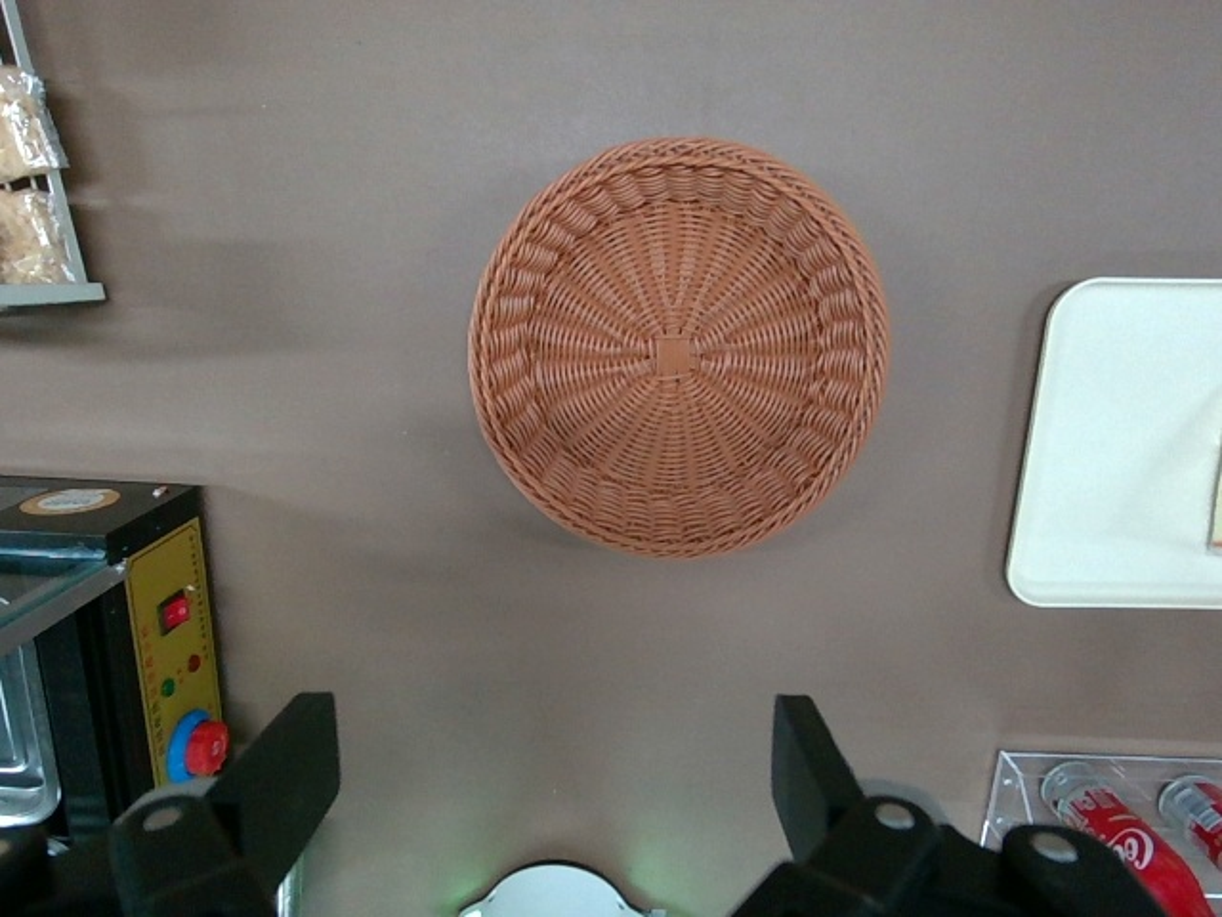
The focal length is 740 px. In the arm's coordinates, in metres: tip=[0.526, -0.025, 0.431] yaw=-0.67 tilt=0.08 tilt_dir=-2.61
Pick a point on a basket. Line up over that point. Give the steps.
Basket: pixel (680, 316)
Spot straight below the gripper: (613, 404)
Gap right in the image ≈ 0.051 m
Gap up in the image ≈ 0.067 m
Image right, in the arm's axes = (cos(yaw), sin(yaw)) = (cos(-0.67), sin(-0.67)) = (0.784, -0.621)
Image up, in the arm's axes = (-sin(yaw), cos(yaw)) = (0.621, 0.784)
Move = gap right · image right + gap up · image up = 0.051 · (0.784, -0.621) + 0.067 · (0.621, 0.784) = (0.082, 0.021) m
Target = tip + move = (0.526, -0.025) + (0.082, 0.021) = (0.608, -0.004) m
Distance to move = √(0.082² + 0.021²) = 0.085 m
Lined up to begin with (within 0.02 m)? 0.085 ≥ 0.02, so no
